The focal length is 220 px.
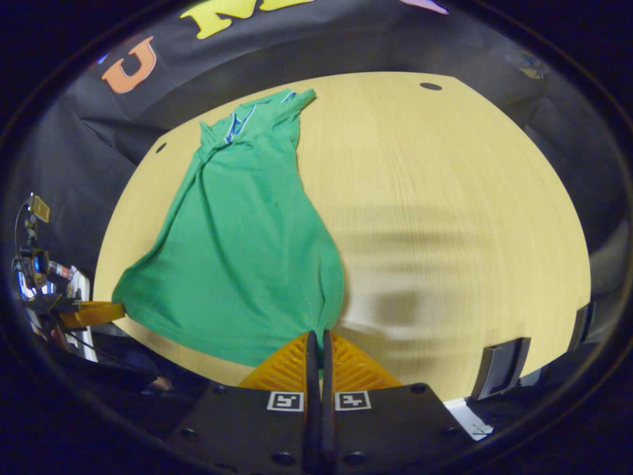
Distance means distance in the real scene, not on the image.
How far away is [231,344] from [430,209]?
0.27 m

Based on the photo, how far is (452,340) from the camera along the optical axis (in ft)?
0.46

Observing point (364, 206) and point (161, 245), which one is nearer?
point (364, 206)

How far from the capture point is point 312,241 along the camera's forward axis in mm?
211

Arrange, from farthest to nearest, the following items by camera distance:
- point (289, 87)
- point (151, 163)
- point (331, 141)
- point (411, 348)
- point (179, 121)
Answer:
1. point (179, 121)
2. point (151, 163)
3. point (289, 87)
4. point (331, 141)
5. point (411, 348)

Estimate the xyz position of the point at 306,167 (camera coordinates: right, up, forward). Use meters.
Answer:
(-0.012, 0.107, 0.269)

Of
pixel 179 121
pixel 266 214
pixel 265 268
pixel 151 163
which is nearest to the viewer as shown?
pixel 265 268

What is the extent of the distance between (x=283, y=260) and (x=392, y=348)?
0.472ft

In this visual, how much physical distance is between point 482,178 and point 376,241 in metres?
0.17

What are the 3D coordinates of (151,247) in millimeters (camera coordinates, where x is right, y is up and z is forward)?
(-298, -17, 296)

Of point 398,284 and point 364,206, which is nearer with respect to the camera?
point 398,284

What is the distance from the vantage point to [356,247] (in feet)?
0.67

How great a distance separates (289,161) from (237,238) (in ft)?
0.45

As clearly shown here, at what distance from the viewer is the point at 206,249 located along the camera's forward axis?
0.25 m

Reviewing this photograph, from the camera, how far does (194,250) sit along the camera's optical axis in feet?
0.84

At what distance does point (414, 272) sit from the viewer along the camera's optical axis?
0.584ft

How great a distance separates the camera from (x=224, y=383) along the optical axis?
0.557 ft

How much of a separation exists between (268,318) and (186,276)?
0.14 m

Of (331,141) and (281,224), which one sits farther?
(331,141)

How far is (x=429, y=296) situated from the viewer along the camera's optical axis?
165 millimetres

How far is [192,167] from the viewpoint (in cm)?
33.8

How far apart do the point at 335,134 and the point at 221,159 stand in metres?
0.21

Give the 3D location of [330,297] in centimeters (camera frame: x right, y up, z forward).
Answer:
(1.3, -6.0, 17.8)
